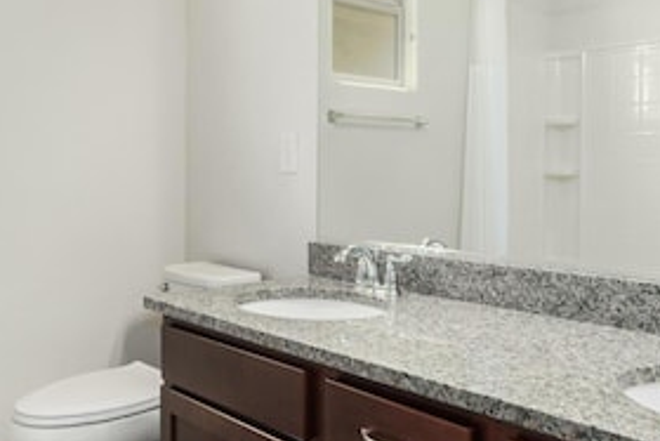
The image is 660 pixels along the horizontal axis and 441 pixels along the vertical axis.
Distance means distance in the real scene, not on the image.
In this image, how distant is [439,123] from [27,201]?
1.42 meters

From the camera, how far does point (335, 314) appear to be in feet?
5.80

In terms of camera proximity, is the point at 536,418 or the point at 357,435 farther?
the point at 357,435

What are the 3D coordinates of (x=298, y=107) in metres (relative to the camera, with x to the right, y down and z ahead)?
(-0.10, -0.37, 2.19)

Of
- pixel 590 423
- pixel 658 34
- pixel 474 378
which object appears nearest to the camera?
pixel 590 423

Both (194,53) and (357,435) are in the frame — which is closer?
(357,435)

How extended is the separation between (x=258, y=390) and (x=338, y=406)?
0.76 feet

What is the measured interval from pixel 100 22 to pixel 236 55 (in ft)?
1.69

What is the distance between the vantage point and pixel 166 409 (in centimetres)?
175

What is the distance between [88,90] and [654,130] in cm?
187

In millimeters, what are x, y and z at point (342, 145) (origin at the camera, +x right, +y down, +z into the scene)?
(38, -234, 2075)

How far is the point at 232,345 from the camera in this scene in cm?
151

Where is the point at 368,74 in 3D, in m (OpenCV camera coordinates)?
(0.11, -0.44, 2.00)

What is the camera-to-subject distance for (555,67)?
1492 millimetres

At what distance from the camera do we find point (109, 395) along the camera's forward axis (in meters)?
2.02

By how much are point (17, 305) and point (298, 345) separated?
141 centimetres

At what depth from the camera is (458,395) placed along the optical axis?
102cm

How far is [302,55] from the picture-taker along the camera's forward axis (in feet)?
7.09

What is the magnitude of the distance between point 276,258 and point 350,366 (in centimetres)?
114

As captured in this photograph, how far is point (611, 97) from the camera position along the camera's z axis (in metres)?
1.40

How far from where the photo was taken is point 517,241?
1.63m

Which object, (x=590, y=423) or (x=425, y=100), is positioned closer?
(x=590, y=423)

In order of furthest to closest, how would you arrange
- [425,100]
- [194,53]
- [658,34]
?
[194,53] → [425,100] → [658,34]
